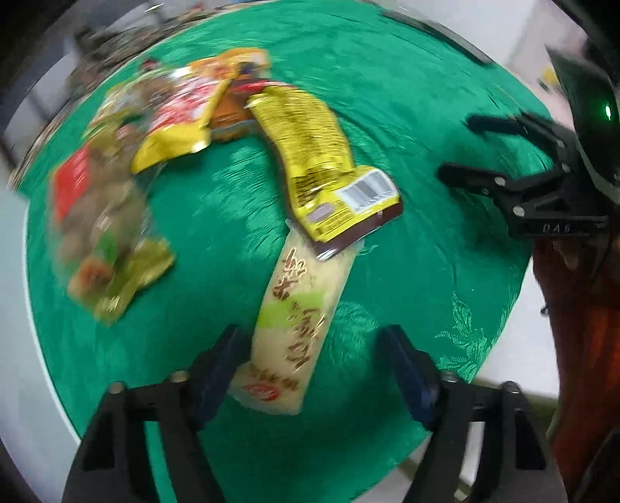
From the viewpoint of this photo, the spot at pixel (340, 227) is 11 cm away.
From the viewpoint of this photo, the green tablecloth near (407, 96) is 17 cm away.
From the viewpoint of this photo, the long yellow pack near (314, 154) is 13 cm away.
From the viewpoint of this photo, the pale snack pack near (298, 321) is 11 cm away.
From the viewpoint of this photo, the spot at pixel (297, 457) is 10 cm away.
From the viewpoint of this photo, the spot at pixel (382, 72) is 18 cm away.
